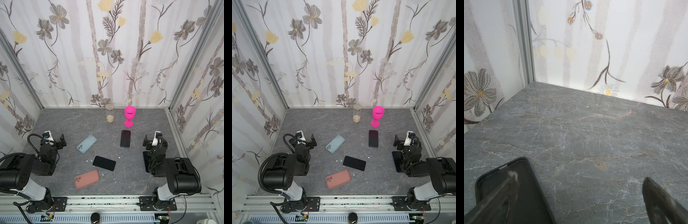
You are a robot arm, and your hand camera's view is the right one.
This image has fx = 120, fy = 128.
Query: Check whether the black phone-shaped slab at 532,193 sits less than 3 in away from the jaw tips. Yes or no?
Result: no
